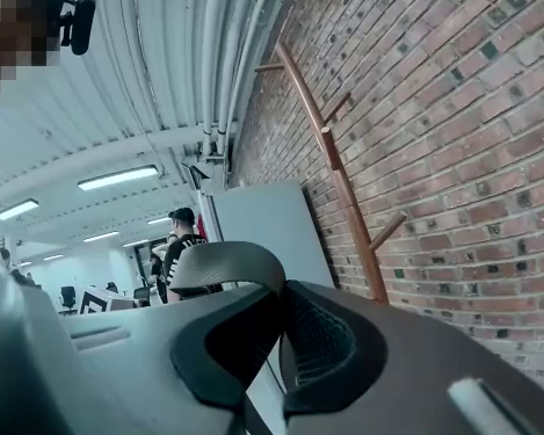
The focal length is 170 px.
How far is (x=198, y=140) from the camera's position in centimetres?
226.1

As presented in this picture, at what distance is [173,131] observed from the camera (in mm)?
2047

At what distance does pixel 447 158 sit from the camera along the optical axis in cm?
32.2

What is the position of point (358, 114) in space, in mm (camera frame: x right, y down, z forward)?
(325, -388, 542)

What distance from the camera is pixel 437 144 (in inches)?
13.07

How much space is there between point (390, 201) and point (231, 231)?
0.676m

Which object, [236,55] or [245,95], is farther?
[245,95]

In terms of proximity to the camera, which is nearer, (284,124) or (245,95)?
(284,124)

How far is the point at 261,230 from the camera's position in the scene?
0.849 m

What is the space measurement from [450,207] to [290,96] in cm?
98.1

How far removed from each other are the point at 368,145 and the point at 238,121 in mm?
1931

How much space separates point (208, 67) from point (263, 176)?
1052 millimetres

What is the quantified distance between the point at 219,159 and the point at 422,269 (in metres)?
2.674

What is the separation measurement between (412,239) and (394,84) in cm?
52.4

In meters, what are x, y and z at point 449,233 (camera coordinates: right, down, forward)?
(0.518, 0.062, 0.368)

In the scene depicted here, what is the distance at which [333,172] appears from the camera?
0.316 metres

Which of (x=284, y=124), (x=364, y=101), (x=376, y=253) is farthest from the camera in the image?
(x=284, y=124)

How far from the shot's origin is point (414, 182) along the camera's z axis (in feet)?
1.435

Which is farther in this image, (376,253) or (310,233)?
(310,233)

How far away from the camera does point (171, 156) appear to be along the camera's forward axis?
2569 mm

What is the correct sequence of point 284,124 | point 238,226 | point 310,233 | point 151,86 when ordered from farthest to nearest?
point 151,86 > point 284,124 > point 310,233 > point 238,226

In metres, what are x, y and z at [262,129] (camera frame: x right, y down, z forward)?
(-0.091, -0.762, 1.402)

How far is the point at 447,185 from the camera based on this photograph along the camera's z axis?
34.4cm
